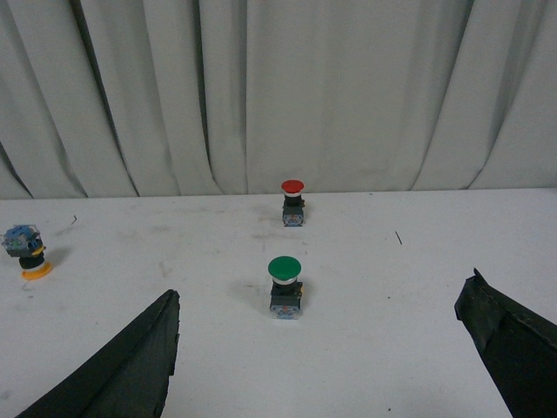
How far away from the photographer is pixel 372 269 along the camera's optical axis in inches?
19.72

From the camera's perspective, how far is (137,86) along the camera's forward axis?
574 millimetres

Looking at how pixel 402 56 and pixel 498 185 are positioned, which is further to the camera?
pixel 498 185

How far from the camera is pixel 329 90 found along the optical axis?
57.7 cm

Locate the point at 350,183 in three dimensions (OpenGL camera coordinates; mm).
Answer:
(141, 59, -688)

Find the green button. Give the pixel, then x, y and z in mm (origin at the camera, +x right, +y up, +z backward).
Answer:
(285, 282), at (8, -78, -389)

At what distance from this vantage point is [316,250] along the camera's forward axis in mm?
545

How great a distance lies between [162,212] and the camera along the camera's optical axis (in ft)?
2.157

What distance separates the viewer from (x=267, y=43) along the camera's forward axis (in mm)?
534

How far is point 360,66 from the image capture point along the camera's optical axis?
1.819 feet

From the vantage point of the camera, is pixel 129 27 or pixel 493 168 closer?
pixel 129 27

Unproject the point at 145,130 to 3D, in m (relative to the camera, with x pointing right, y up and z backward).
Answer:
(-0.238, 0.148, -0.617)

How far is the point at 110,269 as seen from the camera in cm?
51.9

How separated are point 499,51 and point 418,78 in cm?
12.2

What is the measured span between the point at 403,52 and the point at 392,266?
0.333 metres

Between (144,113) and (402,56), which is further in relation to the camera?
(144,113)

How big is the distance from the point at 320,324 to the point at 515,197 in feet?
1.667

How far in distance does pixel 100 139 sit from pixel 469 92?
0.649 m
